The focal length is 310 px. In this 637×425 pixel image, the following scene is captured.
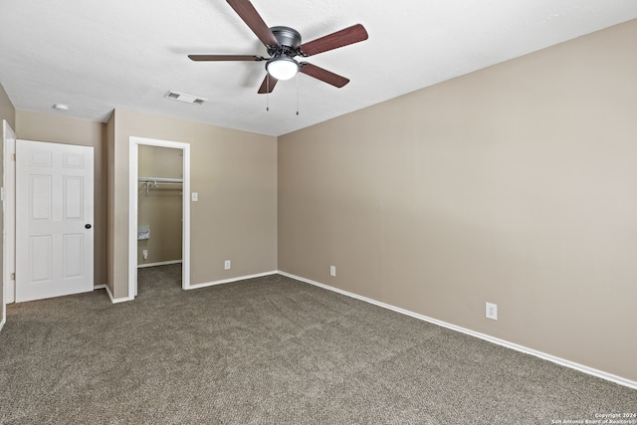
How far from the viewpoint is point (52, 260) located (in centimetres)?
392

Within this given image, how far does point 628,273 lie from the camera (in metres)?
2.04

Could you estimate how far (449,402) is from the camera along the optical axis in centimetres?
187

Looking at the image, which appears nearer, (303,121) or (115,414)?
(115,414)

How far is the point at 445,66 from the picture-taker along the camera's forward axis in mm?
2658

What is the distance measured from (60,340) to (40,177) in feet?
7.48

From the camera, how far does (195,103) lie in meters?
3.57

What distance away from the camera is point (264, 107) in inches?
148

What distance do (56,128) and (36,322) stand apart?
2.47 meters

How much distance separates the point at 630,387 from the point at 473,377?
3.19ft

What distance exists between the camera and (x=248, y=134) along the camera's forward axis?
4.93m

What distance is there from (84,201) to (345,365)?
4.03 meters

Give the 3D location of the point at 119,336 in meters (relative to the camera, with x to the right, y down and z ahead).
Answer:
(-1.78, 1.12, 2.77)

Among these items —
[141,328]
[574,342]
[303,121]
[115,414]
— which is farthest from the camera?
[303,121]

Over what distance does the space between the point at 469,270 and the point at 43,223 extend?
4.97 metres

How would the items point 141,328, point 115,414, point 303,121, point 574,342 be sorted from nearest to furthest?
point 115,414
point 574,342
point 141,328
point 303,121

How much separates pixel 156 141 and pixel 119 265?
5.33ft

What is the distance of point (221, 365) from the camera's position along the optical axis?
7.51 feet

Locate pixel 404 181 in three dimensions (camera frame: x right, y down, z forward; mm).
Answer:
(940, -337, 3361)

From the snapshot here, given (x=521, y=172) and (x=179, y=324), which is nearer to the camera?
(x=521, y=172)

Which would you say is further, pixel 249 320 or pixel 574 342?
pixel 249 320

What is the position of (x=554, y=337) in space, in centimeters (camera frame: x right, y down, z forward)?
(180, 95, 234)

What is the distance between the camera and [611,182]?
2.10 meters
